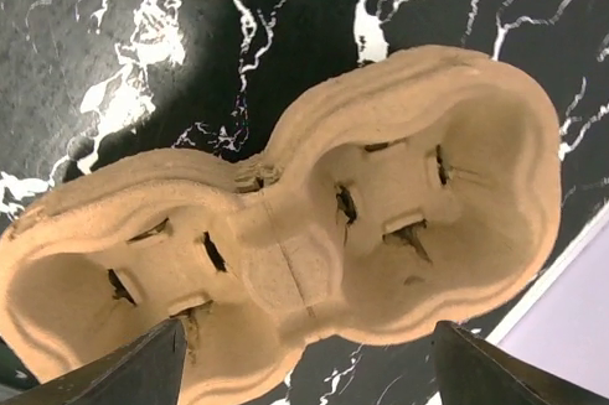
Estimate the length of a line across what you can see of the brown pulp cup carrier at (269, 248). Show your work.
Real size ≈ 21.0 cm
Edges: (14, 349), (558, 136)
Size in pixels = sqrt((558 - 14)^2 + (349 - 136)^2) = 584 px
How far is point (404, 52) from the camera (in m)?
0.181
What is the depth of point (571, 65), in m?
0.249
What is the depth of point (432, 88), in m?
0.159
